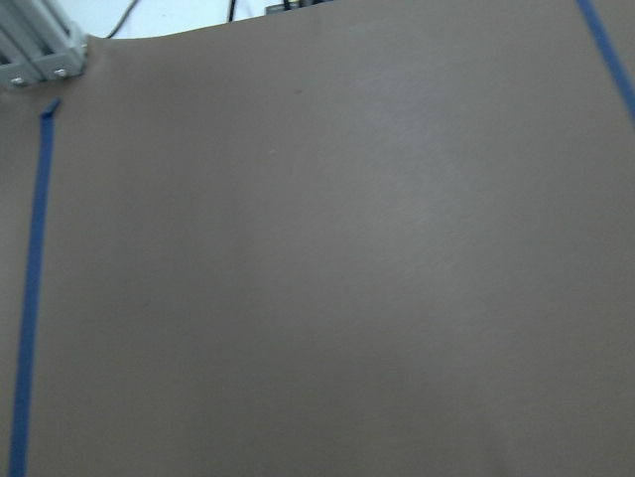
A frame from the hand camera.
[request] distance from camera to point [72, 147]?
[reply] Point [72, 147] sits about 328 mm away.
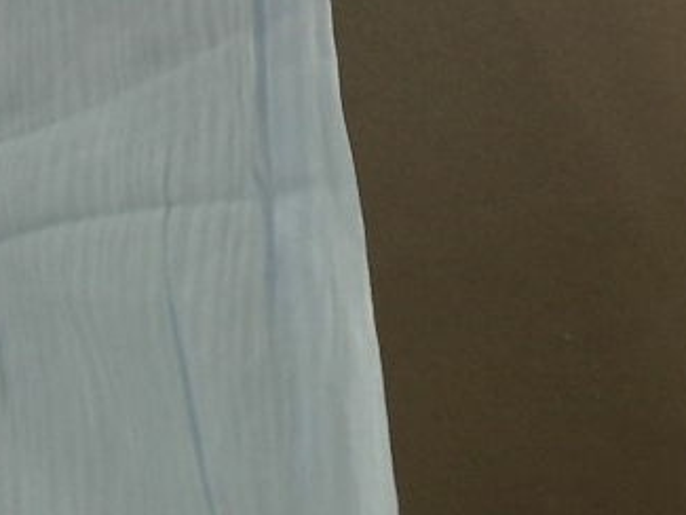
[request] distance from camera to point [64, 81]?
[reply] Point [64, 81] sits about 266 mm away.
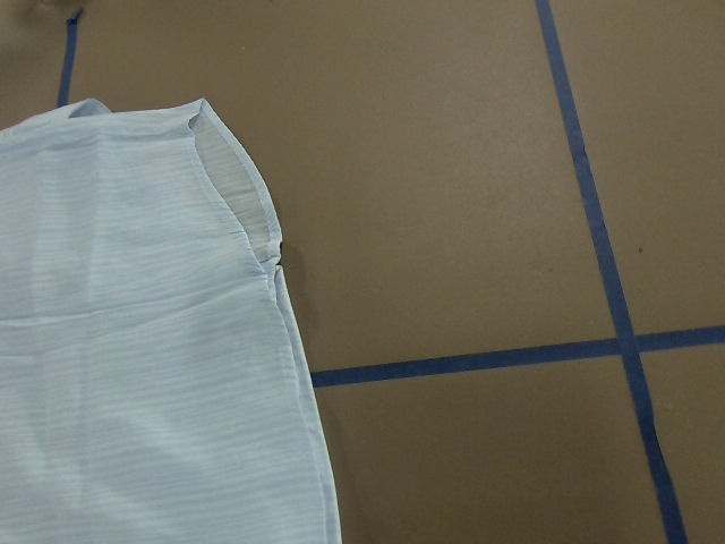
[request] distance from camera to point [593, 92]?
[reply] Point [593, 92] sits about 363 mm away.
